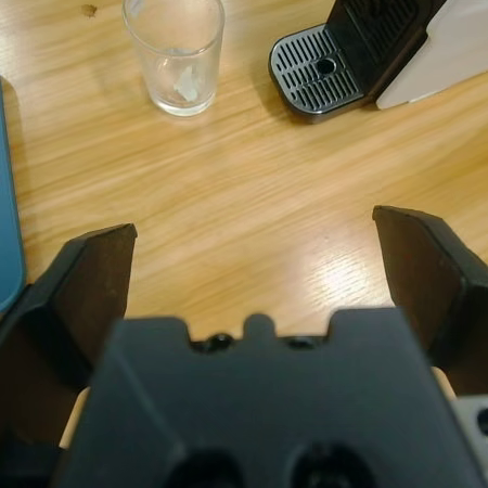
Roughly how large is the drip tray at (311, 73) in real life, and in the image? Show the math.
True size ≈ 8.2 cm
Edges: (293, 35), (331, 111)
Size in pixels = √((331 − 293)² + (111 − 35)²) = 85 px
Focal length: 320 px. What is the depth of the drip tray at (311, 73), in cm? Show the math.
Depth = focal length × true size ÷ size in pixels = 320 × 8.2 ÷ 85 = 30.9 cm
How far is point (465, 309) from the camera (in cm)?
7.6
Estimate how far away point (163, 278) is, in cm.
28.3
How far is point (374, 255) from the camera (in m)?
0.31
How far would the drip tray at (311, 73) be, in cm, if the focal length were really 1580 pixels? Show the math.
Depth = focal length × true size ÷ size in pixels = 1580 × 8.2 ÷ 85 = 152.4 cm
